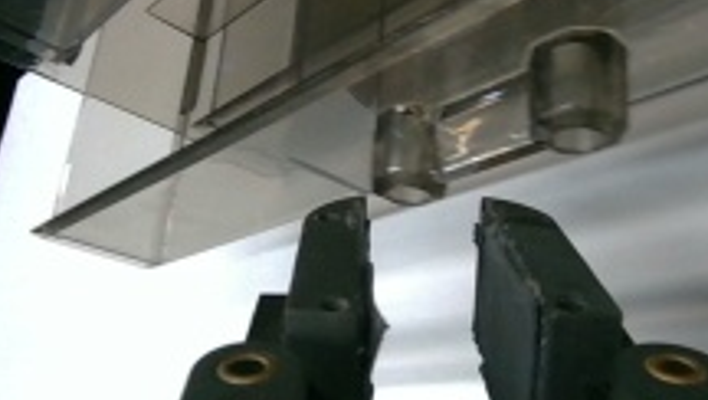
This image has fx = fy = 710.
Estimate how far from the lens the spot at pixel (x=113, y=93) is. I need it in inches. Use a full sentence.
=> In this image, the depth of the spot at pixel (x=113, y=93) is roughly 6.9 inches.
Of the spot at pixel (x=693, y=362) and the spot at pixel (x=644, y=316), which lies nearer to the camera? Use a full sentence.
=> For the spot at pixel (x=693, y=362) versus the spot at pixel (x=644, y=316), closer to the camera is the spot at pixel (x=693, y=362).
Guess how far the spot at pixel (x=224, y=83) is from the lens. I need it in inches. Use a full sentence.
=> The range from the camera to the spot at pixel (x=224, y=83) is 7.0 inches.
